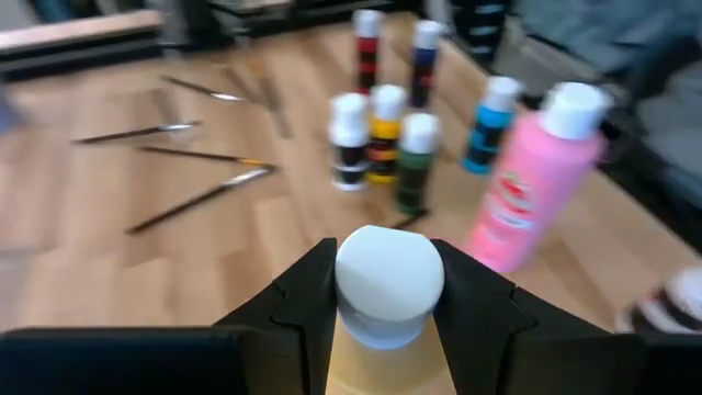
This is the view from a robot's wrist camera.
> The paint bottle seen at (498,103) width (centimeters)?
2.7 cm
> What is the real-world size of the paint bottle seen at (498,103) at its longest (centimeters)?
10.2 cm
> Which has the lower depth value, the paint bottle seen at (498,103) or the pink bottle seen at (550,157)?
the pink bottle
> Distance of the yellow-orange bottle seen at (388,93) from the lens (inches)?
12.2 in
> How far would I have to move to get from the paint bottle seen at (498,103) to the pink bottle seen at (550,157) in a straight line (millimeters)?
129 mm
